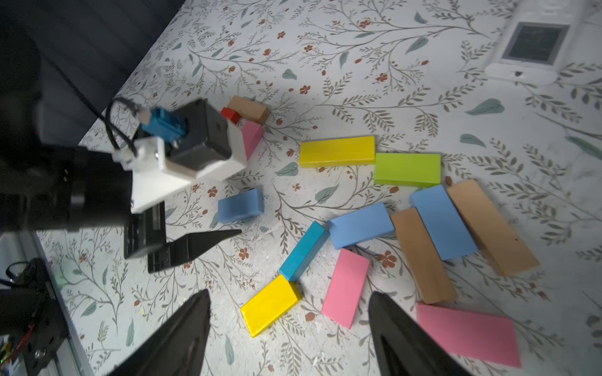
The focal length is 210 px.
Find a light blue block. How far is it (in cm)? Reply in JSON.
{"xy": [442, 220], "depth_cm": 19.1}
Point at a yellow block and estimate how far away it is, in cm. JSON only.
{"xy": [279, 295], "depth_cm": 21.7}
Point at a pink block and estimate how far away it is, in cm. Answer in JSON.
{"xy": [339, 307], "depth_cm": 19.5}
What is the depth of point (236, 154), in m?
0.172
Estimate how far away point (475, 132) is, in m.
0.220
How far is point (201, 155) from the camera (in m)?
0.157
